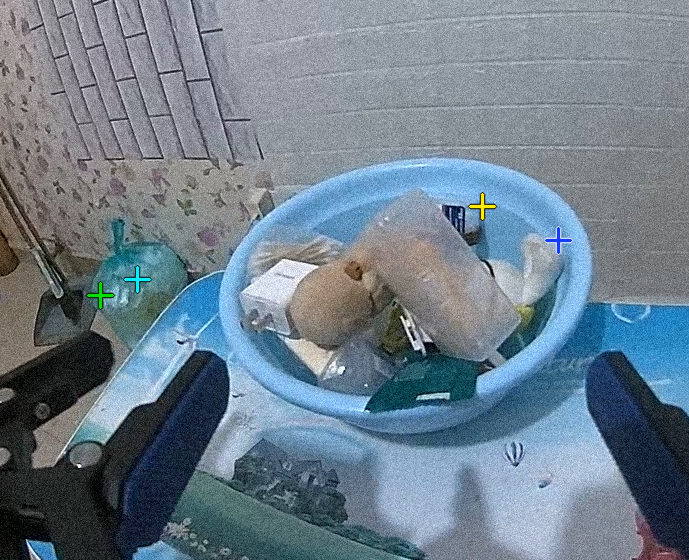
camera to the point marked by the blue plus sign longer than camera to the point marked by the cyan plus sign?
Nope.

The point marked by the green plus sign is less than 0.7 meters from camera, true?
Nope.

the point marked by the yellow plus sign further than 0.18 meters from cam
Yep.

